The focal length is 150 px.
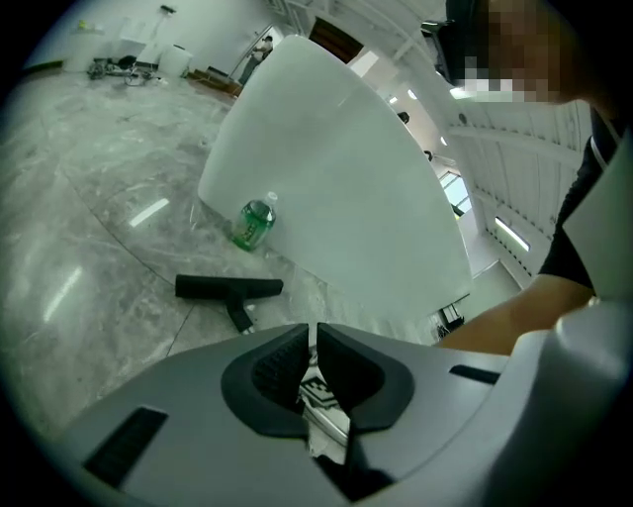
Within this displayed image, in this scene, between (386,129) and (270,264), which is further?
(270,264)

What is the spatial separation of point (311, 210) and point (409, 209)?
305mm

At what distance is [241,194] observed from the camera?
0.42m

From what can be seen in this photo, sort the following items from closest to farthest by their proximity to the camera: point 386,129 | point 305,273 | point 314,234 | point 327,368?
point 327,368, point 386,129, point 314,234, point 305,273

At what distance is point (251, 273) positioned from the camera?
43.1 cm

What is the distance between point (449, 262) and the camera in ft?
1.72

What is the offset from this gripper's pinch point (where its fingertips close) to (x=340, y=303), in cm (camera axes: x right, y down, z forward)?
(10.4, 17.7, 53.7)

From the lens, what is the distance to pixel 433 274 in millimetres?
568

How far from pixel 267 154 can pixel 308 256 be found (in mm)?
361

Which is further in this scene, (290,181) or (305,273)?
(305,273)

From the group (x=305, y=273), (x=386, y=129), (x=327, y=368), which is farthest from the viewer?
(x=305, y=273)

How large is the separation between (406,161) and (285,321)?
56.4 centimetres

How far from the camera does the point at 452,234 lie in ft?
1.46

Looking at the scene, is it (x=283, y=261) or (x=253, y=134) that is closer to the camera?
(x=253, y=134)

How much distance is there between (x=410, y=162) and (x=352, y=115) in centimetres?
19.5

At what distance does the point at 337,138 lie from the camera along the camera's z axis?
311 millimetres

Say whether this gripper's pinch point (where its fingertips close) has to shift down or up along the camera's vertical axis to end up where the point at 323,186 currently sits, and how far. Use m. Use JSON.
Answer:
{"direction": "up", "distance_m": 0.234}

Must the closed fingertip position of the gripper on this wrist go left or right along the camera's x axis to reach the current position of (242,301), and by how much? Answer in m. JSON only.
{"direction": "left", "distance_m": 0.176}

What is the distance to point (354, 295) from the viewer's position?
0.69 metres

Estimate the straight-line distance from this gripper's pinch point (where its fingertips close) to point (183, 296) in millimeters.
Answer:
326

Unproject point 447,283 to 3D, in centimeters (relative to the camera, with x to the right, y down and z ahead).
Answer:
(66.5, 15.9, 60.5)

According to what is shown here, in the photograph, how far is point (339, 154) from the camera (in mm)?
336

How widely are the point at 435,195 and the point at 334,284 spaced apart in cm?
50.6

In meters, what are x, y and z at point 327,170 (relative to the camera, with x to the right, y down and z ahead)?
(0.032, -0.214, 0.364)

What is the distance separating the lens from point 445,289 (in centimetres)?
63.4

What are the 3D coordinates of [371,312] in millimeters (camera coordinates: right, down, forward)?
(308, 335, 771)

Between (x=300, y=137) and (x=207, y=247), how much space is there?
38.4 centimetres
